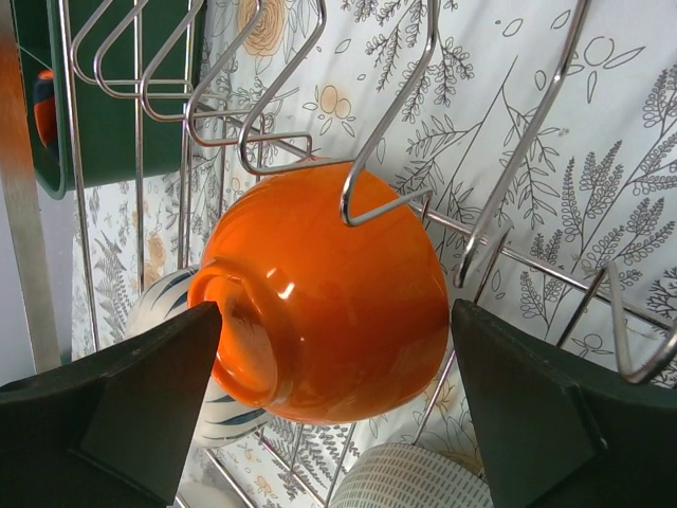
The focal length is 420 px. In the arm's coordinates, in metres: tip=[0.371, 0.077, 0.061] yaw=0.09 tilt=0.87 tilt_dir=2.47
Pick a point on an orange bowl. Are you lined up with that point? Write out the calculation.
Orange bowl: at (328, 291)
Where the gripper would land if lowered straight down: (335, 312)
Offset right in the picture ≈ 0.010 m
Offset up in the picture ≈ 0.016 m
Picture right, in the arm's axes = (cos(yaw), sin(yaw)) = (cos(0.09), sin(0.09)) = (0.996, 0.090)
Picture up, in the arm's axes = (-sin(yaw), cos(yaw)) = (-0.090, 0.996)
Move = offset right × picture right + offset up × picture up = 0.010 × (0.996, 0.090) + 0.016 × (-0.090, 0.996) = (0.009, 0.017) m
New position = tip + move = (0.371, 0.077) + (0.009, 0.017) = (0.380, 0.094) m
Distance to move = √(0.009² + 0.017²) = 0.019 m
Lined up (within 0.02 m)? 0.019 < 0.02, so yes
